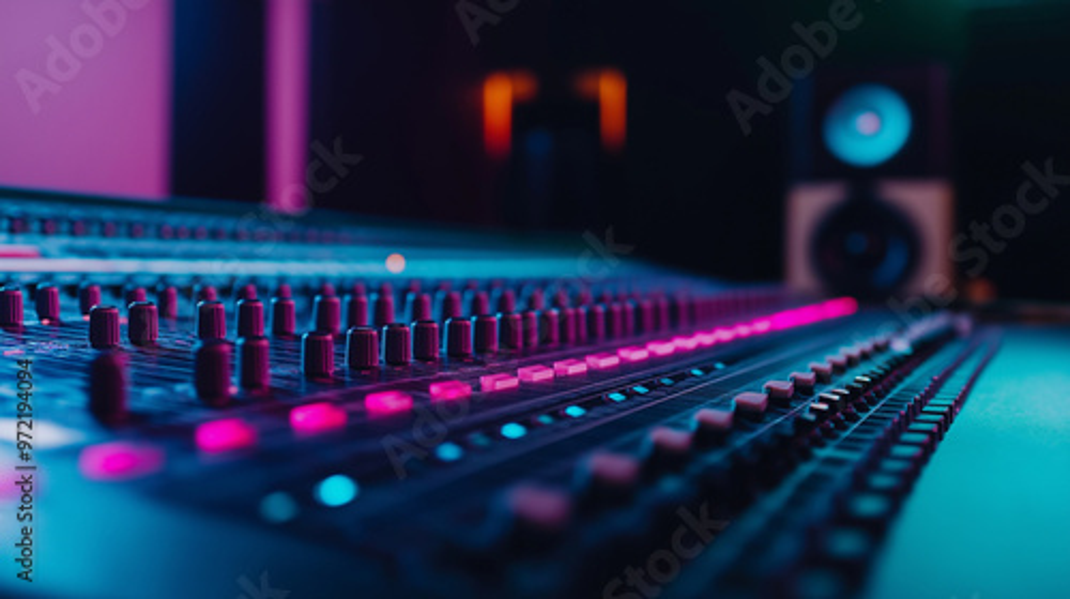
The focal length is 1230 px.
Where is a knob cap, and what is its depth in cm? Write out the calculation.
Location: (108, 388)
Edges: (108, 422), (110, 351)
Apparent span = sqrt((110 - 108)**2 + (422 - 351)**2) = 71 px
Physical span ~ 1.7 cm
Depth = focal length * physical span / apparent span = 1230 * 1.7 / 71 = 29.5 cm
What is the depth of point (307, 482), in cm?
28.2
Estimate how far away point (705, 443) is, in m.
0.311
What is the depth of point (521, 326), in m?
0.403
